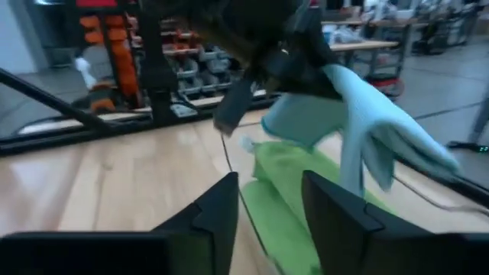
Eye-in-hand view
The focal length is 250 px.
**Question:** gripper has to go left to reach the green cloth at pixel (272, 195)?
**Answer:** No.

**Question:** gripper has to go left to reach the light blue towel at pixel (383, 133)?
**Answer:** No.

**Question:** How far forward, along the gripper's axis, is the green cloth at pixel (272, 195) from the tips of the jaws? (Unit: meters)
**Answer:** 0.159 m.

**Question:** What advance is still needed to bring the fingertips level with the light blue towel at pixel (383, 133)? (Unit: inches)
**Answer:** 2.6 in.

